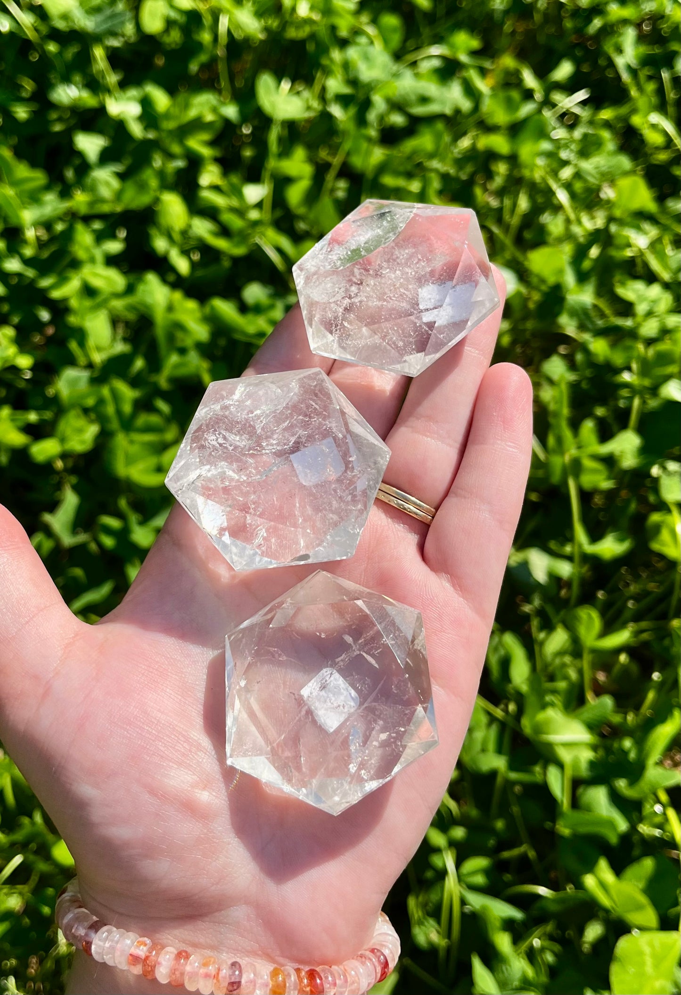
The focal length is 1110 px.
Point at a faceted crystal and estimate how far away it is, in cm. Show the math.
Pixel: (328, 691)
Endpoints: (302, 799), (354, 584)
Span in pixels = √((354 - 302)² + (799 - 584)²) = 221 px
Actual span ≈ 4.8 cm
Depth = focal length · actual span / span in pixels = 1110 · 4.8 / 221 = 24.1 cm
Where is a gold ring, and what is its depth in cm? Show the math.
Pixel: (406, 504)
Endpoints: (379, 489), (433, 517)
Span in pixels = √((433 - 379)² + (517 - 489)²) = 61 px
Actual span ≈ 1.4 cm
Depth = focal length · actual span / span in pixels = 1110 · 1.4 / 61 = 25.5 cm
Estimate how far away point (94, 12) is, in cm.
28.7
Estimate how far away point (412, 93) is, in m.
0.317
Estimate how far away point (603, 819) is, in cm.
26.3
